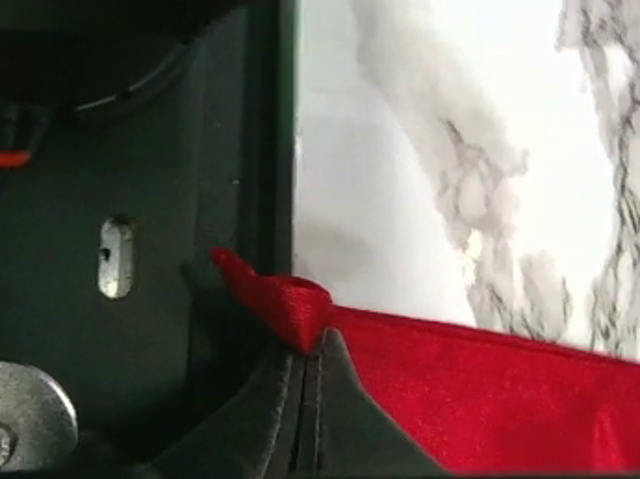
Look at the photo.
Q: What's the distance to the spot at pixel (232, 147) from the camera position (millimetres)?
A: Somewhere near 158 millimetres.
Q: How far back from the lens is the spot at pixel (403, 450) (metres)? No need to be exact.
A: Somewhere near 0.09 metres.
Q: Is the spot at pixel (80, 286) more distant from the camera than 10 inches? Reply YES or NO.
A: NO
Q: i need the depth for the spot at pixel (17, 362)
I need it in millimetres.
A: Its depth is about 131 millimetres.
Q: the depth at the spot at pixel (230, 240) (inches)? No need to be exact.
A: Estimated at 6 inches.
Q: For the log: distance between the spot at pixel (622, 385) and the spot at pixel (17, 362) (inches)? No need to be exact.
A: The distance is about 5 inches.
